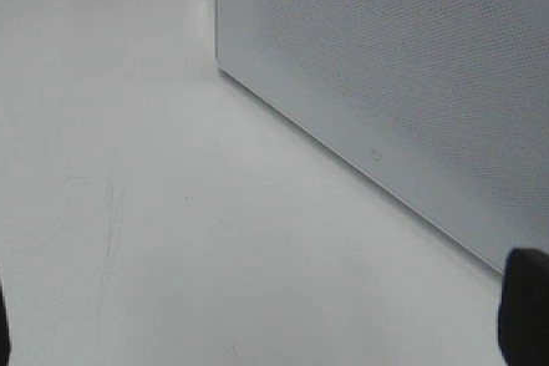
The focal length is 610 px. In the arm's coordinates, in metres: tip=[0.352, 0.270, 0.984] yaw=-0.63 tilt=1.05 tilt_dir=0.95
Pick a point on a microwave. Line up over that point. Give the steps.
Microwave: at (425, 65)
Where the gripper would land: below the image
Offset right in the image ≈ 0.101 m
Offset up in the image ≈ 0.220 m
Image right, in the arm's axes = (cos(yaw), sin(yaw)) = (cos(-0.63), sin(-0.63)) = (0.808, -0.589)
Image up, in the arm's axes = (-sin(yaw), cos(yaw)) = (0.589, 0.808)
Move = offset right * image right + offset up * image up = 0.101 * (0.808, -0.589) + 0.220 * (0.589, 0.808) = (0.211, 0.118) m
New position = tip + move = (0.352, 0.270) + (0.211, 0.118) = (0.563, 0.388) m
Length of the move = sqrt(0.211^2 + 0.118^2) = 0.242 m
Lined up before moving (within 0.02 m)? 0.242 >= 0.02, so no
